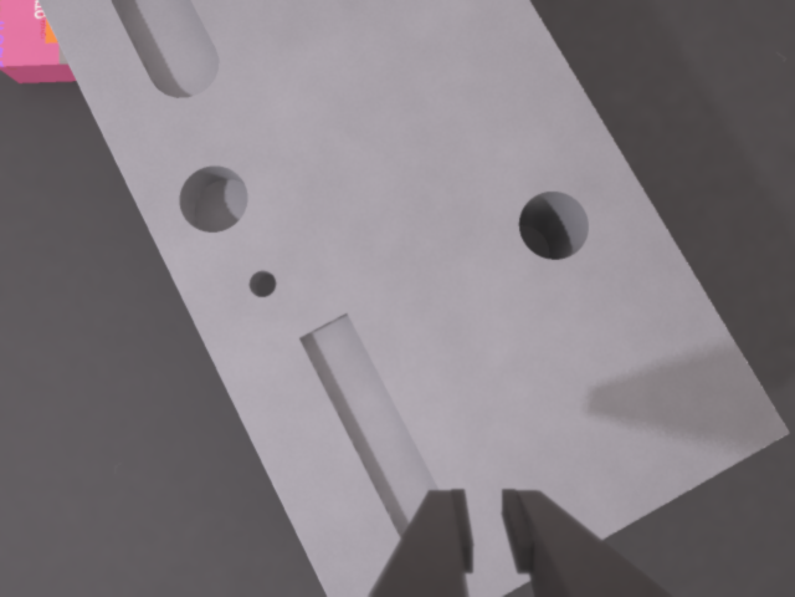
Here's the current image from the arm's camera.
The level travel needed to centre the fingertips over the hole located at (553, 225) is 61 millimetres.
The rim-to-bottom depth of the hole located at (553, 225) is 34 millimetres.
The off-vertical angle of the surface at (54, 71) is 0°.
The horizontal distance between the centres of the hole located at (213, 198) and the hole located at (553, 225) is 85 millimetres.
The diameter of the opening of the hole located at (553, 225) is 18 millimetres.
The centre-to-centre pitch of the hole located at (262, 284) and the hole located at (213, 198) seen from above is 25 millimetres.
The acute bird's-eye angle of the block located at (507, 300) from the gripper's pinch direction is 63°.
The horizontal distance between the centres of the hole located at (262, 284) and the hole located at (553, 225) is 74 millimetres.
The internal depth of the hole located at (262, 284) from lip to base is 7 millimetres.
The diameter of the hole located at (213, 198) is 17 millimetres.
